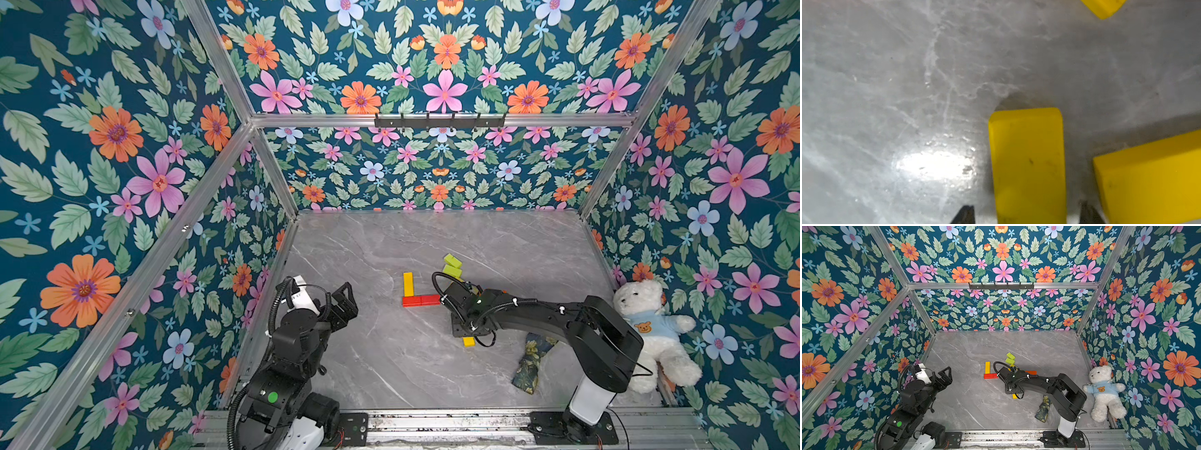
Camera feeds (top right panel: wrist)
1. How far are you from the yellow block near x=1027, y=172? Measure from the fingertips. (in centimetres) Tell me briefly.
1.9 cm away.
